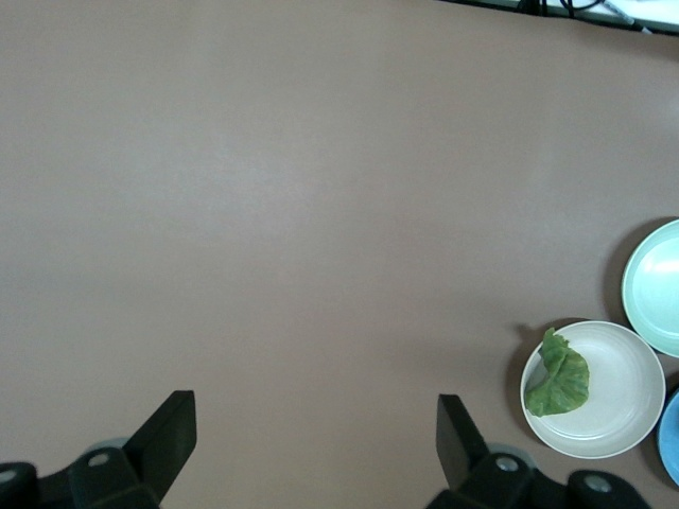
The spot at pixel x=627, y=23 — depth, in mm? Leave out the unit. 566
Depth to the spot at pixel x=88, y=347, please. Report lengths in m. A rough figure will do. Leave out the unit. 0.63
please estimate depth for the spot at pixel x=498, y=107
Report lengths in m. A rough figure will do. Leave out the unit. 0.58
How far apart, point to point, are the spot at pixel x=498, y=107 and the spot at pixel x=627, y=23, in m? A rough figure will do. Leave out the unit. 0.21
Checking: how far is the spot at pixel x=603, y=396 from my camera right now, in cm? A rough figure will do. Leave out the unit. 59
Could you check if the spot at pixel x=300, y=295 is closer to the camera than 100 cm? Yes
